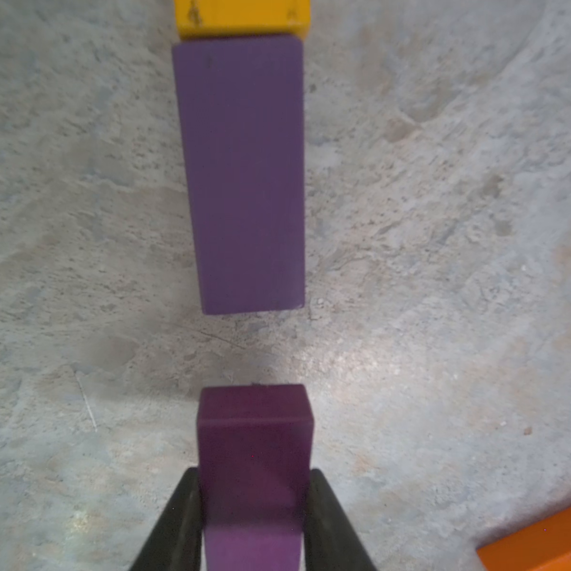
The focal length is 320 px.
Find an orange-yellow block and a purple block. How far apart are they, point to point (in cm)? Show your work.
Orange-yellow block: at (205, 18), depth ≈ 6.7 cm
Purple block: at (237, 76), depth ≈ 7.1 cm
Gap in the image plane ≈ 1.1 cm
Depth gap = 7.1 − 6.7 = 0.4 cm
Total distance = √(gap in the image plane² + depth gap²) = √(1.1² + 0.4²) = 1.2 cm
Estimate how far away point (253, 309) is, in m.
0.088
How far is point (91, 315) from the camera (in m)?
0.100
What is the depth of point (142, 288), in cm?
9.9
